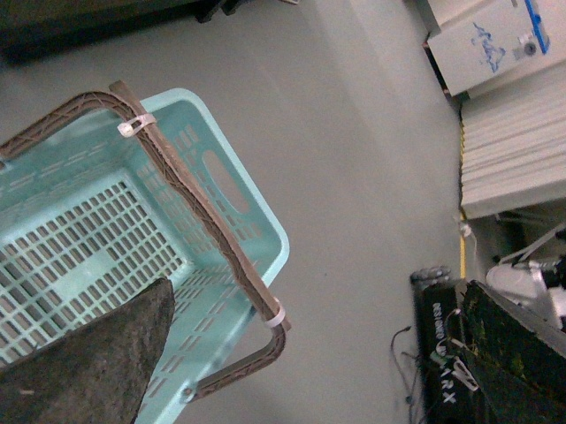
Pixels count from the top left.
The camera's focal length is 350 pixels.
Question: Checking: how far is the handle seen at (x=120, y=101) from my camera right now (cm)?
Answer: about 26.0 cm

Question: lateral delta fingertips to the handle seen at (x=120, y=101)
Answer in cm.
Answer: left: 12.9 cm

Question: Is the handle seen at (x=120, y=101) higher or lower than the gripper's aim point in the wrist camera, and by what distance (cm)?
Answer: up: 1.3 cm

